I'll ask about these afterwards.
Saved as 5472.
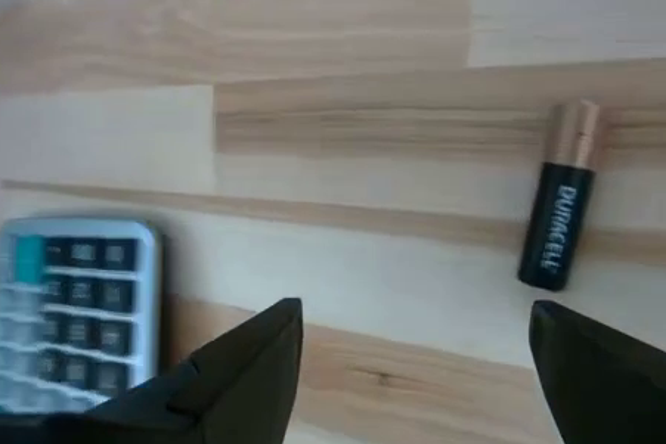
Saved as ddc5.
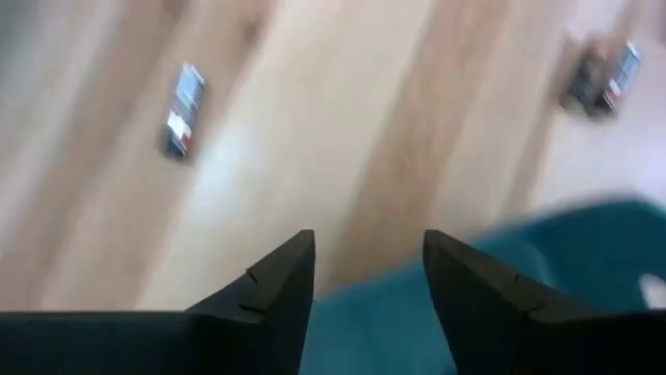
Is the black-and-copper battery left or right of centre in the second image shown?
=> left
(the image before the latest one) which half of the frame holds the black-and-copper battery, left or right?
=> right
